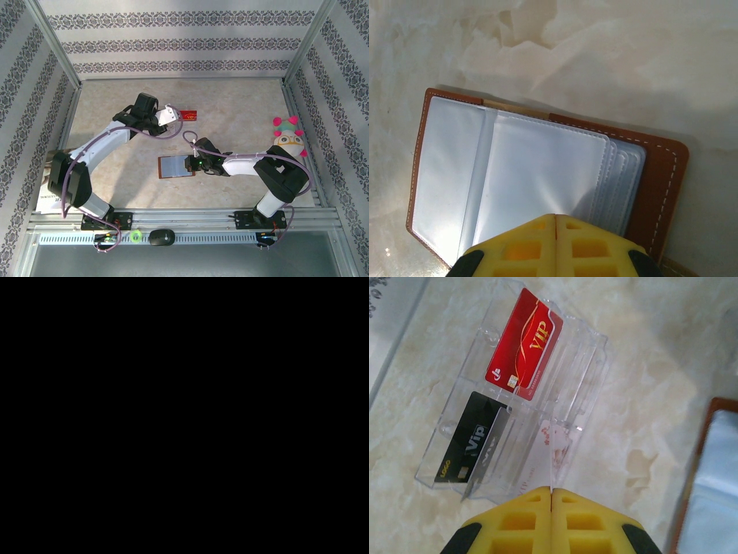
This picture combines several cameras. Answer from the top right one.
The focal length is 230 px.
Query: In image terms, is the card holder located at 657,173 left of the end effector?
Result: Nope.
